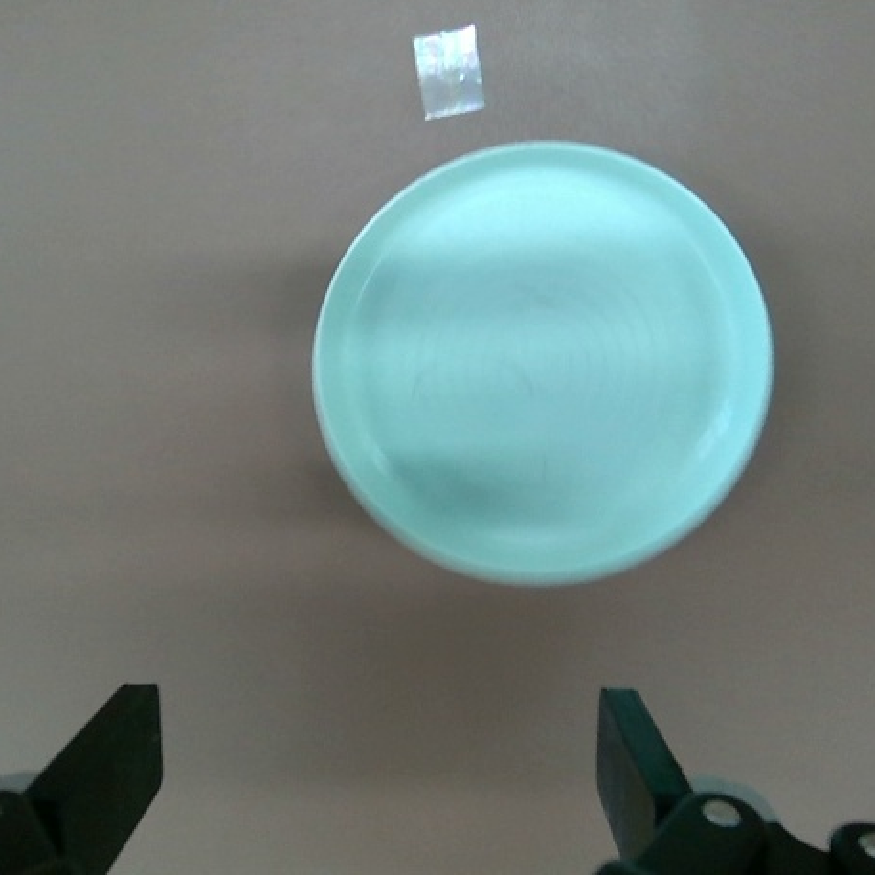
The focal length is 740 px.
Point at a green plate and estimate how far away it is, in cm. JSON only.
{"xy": [544, 347], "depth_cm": 30.0}
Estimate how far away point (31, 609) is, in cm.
36.3
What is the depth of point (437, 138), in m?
0.28
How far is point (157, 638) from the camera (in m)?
0.36
